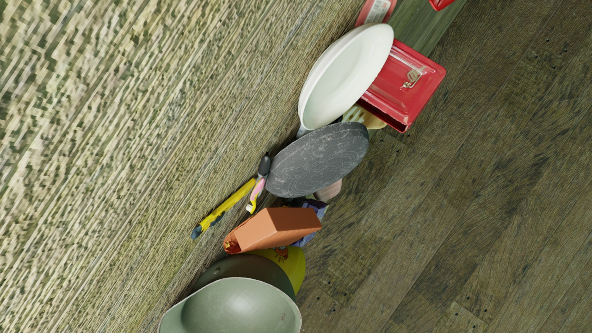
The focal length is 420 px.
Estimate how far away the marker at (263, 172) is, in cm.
67.4
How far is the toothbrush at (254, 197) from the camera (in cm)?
68.6
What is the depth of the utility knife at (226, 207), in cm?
59.5
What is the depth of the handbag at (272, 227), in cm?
77.6
